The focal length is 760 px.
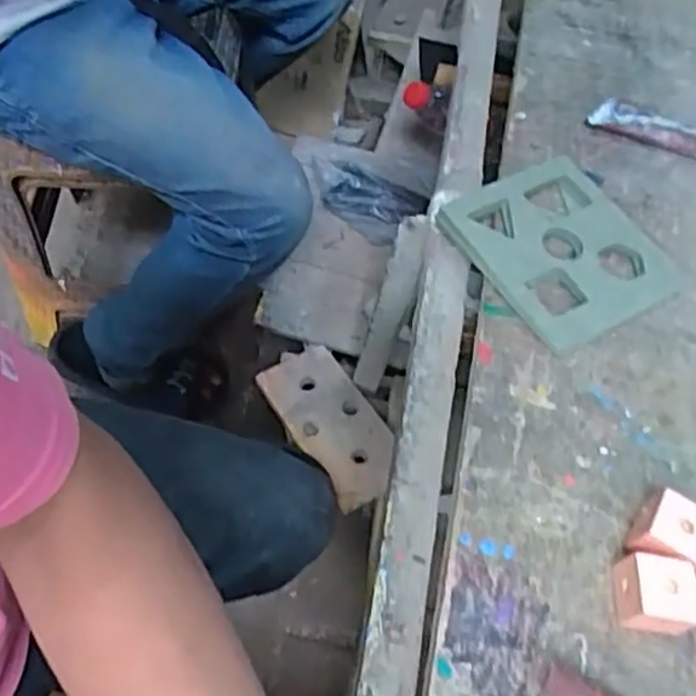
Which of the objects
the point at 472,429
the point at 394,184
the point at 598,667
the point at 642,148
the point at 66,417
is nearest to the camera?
the point at 66,417

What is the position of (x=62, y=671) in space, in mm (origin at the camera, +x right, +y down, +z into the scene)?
(-117, 130, 313)

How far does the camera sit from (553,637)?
0.444m

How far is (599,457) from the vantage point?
0.503 m

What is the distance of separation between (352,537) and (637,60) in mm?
694

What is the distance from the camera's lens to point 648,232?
1.972 ft

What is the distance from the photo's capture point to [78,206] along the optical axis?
4.358ft

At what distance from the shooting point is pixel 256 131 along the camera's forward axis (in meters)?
0.712

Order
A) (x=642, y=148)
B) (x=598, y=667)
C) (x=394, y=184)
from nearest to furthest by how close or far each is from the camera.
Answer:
(x=598, y=667), (x=642, y=148), (x=394, y=184)

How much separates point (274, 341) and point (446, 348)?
26.16 inches

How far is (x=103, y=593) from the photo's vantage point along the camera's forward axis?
12.06 inches

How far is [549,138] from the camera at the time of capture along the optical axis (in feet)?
2.102

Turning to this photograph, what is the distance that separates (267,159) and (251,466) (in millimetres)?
285

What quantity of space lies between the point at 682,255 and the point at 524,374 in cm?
17.4

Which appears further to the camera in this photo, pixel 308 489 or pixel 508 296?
pixel 308 489

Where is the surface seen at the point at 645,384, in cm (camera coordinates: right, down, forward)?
(19.6, 2.2, 53.6)

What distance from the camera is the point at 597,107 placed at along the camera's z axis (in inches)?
25.88

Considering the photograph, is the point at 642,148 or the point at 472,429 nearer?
the point at 472,429

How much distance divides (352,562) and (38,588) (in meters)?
0.793

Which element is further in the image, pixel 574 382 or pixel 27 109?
pixel 27 109

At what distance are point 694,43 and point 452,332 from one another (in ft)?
1.332

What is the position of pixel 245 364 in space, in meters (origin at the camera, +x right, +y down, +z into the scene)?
(-0.161, 0.024, 1.179)

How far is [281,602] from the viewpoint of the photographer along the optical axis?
1.052 m
